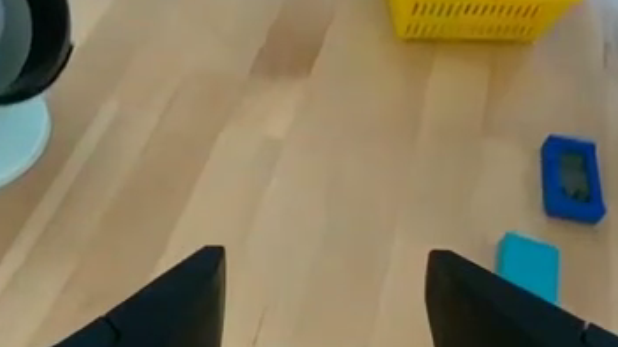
How far do I need to slide sideways to line up with the blue block at [525, 256]? Measure in inches. Positive means right.
=> 6
Along the line the hand is pointing, how far ahead of the fingertips does the blue block at [525, 256] lie? Measure in inches.
=> 9
